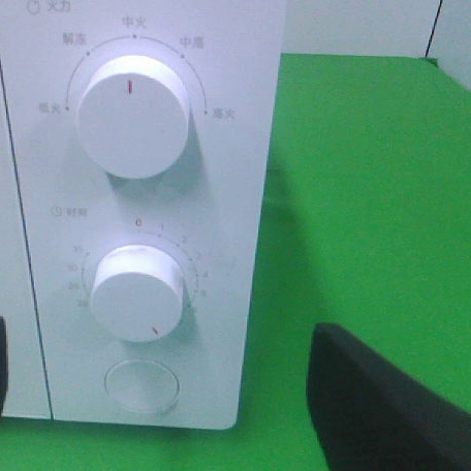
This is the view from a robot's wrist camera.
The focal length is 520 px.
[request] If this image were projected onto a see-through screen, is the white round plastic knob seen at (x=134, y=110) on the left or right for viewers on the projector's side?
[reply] left
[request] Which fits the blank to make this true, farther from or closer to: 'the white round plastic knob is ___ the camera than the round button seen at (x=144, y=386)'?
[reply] closer to
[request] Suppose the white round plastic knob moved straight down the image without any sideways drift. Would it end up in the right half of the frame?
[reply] no
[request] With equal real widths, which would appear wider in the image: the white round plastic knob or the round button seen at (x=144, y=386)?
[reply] the white round plastic knob
